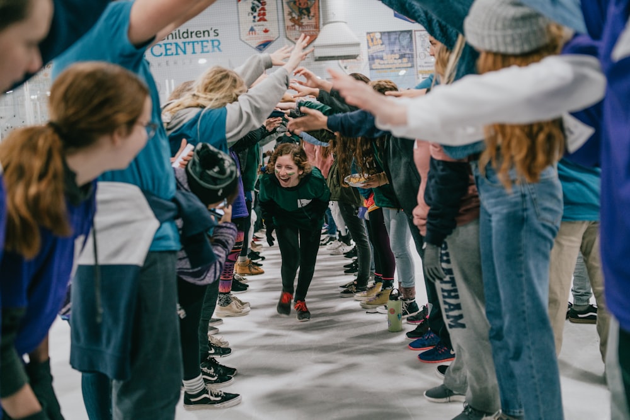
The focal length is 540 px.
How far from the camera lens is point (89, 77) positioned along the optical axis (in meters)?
1.09

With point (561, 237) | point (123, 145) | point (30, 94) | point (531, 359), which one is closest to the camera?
point (123, 145)

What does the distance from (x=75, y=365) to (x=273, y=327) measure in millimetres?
2305

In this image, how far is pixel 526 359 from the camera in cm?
156

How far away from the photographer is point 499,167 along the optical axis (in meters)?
1.51

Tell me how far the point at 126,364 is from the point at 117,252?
28 centimetres

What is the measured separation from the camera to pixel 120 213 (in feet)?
4.47

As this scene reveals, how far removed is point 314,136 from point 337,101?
0.73 meters

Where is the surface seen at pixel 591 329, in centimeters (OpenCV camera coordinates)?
(154, 67, 302)

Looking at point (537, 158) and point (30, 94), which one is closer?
point (537, 158)

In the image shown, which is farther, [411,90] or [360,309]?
[360,309]

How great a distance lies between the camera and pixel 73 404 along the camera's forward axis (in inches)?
98.0

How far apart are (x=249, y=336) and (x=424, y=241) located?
1.89m

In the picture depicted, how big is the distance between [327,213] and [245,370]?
514 centimetres

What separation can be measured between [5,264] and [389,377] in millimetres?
2050

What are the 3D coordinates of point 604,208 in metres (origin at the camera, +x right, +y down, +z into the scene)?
(0.51, 0.00, 0.96)

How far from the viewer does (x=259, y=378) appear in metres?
2.77

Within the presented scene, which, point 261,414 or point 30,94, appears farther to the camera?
point 30,94

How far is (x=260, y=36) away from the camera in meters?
9.80

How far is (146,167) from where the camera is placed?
4.71ft

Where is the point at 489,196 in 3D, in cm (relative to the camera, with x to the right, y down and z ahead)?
(52, -4, 160)

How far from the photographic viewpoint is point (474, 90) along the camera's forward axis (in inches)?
39.0

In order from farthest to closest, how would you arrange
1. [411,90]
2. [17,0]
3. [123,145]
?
[411,90] → [123,145] → [17,0]
